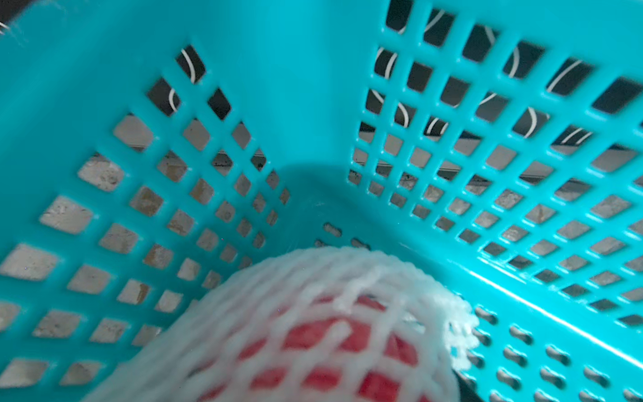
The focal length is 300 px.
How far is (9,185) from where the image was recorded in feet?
0.18

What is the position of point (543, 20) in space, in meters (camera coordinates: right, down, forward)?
(0.047, -0.036, 0.064)

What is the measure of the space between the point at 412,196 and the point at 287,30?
0.248ft

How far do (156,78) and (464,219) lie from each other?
113 mm

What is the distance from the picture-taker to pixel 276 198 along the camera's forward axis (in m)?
0.14

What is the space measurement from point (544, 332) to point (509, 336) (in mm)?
15

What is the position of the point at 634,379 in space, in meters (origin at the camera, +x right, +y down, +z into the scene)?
(0.128, 0.068, 0.122)

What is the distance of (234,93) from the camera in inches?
3.66

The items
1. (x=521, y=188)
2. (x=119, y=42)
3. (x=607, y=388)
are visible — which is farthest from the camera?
(x=607, y=388)

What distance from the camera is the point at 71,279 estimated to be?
0.243ft

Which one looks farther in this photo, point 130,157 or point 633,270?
point 633,270

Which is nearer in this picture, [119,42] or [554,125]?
[119,42]

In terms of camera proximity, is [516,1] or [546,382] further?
[546,382]

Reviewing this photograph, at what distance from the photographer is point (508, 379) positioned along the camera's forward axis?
12.7cm

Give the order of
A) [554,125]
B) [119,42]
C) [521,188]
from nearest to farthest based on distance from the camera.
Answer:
[119,42] → [554,125] → [521,188]

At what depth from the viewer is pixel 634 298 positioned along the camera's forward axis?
0.391 feet

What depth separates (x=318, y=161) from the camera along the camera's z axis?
137 mm

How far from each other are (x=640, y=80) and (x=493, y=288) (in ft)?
0.30

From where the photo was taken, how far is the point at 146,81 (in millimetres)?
67

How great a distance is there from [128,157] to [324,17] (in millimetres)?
61

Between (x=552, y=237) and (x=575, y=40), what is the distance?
0.233 ft

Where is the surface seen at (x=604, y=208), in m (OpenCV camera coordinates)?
(0.098, 0.002, 0.105)

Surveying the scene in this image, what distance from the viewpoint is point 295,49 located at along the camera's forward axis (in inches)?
3.66
